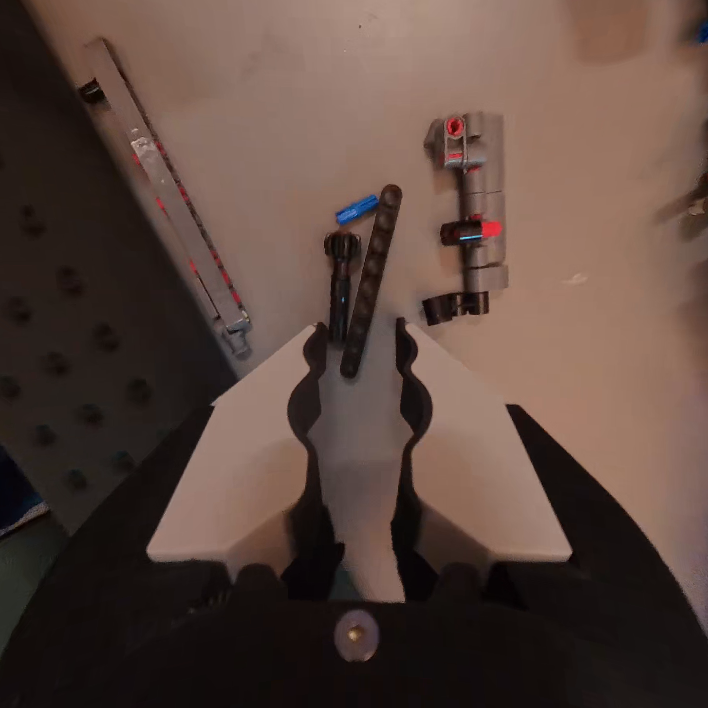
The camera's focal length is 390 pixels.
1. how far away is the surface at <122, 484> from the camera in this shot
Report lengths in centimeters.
The surface at <122, 484> sits about 7.4 centimeters away.
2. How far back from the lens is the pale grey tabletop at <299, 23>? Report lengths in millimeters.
134 millimeters from the camera.
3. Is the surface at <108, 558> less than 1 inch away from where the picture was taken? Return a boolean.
false
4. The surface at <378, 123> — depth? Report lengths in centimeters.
Around 13.9 centimeters.
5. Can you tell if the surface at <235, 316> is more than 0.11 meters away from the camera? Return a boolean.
true
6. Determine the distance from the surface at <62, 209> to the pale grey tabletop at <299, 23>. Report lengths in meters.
The distance is about 0.099 meters.
